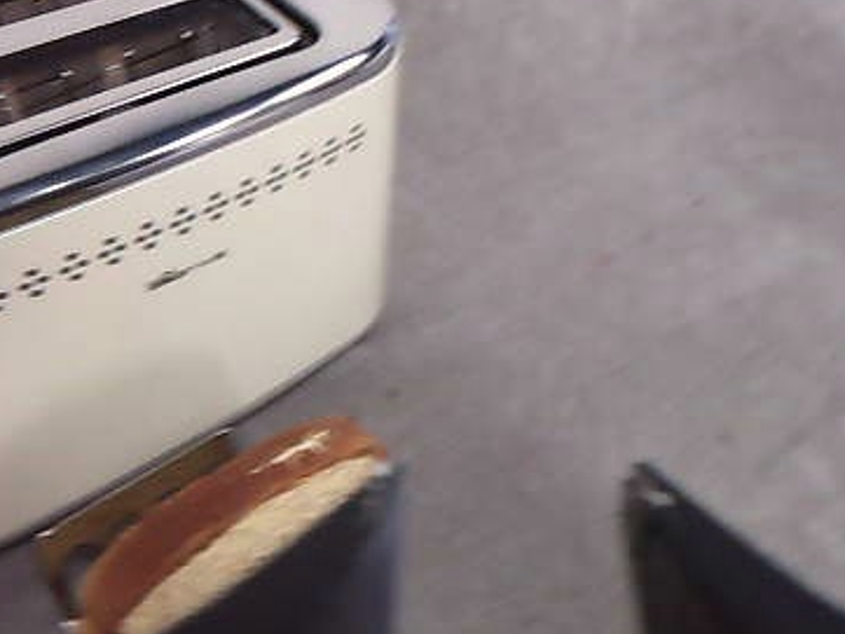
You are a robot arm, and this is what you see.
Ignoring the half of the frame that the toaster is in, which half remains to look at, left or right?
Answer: Right
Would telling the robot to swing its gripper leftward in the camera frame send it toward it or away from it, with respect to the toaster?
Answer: Toward it
